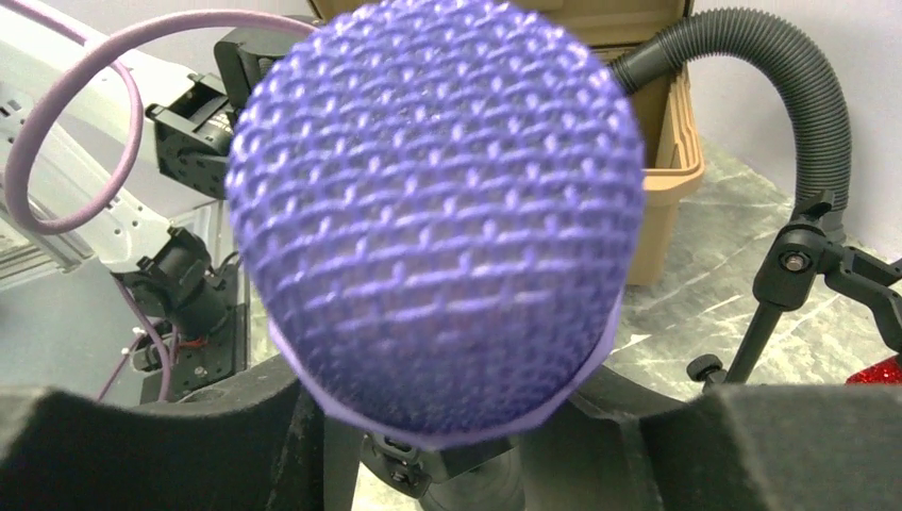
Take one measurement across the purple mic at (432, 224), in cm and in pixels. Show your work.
Physical size ≈ 5.7 cm
Edges: (233, 224), (640, 224)
Size in the image = 640 − 233 = 407 px
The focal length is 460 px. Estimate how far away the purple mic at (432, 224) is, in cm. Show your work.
Distance from the camera = focal length × physical size / size in the image = 460 × 5.7 / 407 = 6.4 cm
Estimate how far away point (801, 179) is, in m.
0.497
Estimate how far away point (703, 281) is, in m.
0.518
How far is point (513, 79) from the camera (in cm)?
6.2
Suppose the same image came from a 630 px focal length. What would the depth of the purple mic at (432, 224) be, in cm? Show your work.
Distance from the camera = focal length × physical size / size in the image = 630 × 5.7 / 407 = 8.8 cm
